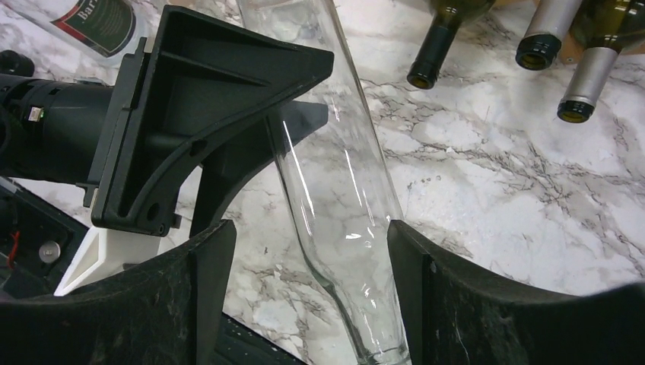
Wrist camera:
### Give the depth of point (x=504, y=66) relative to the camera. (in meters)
Close to 0.408 m.

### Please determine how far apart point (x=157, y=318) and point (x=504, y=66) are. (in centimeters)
Best guess: 46.0 cm.

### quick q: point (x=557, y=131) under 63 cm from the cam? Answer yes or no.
yes

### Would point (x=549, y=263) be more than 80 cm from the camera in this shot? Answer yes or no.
no

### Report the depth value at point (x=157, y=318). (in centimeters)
8.0 cm or so.

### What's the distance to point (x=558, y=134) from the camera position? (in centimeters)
I'd say 39.3 cm.

